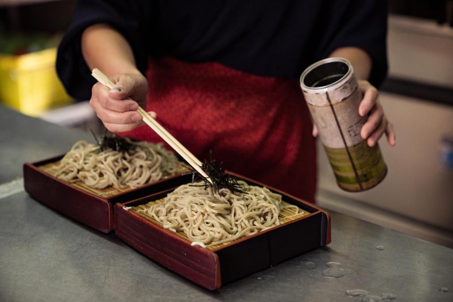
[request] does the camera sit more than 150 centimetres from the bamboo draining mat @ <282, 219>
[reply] Nope.
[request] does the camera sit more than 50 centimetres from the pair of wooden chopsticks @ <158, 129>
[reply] Yep.
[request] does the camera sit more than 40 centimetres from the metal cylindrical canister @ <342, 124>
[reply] Yep.
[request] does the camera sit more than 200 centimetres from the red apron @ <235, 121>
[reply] Nope.
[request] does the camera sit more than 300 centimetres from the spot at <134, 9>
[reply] Nope.
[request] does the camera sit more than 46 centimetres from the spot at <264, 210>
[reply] Yep.
